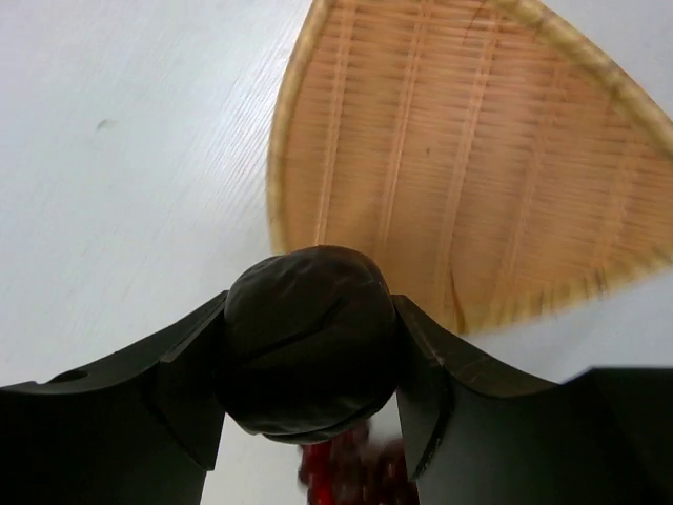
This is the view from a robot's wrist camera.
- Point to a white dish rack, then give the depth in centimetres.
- I can't spot any white dish rack.
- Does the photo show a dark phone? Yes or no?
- no
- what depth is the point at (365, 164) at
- around 24.3 cm
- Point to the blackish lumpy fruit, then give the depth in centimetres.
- (305, 337), 11.0 cm
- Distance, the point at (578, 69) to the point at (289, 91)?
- around 14.6 cm
